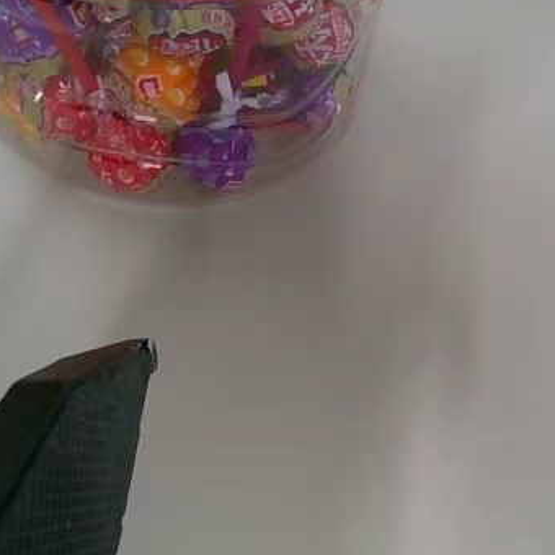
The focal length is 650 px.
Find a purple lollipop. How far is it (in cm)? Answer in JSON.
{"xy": [216, 155], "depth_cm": 17.4}
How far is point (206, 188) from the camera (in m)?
0.182
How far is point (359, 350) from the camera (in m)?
0.175
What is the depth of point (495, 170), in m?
0.219
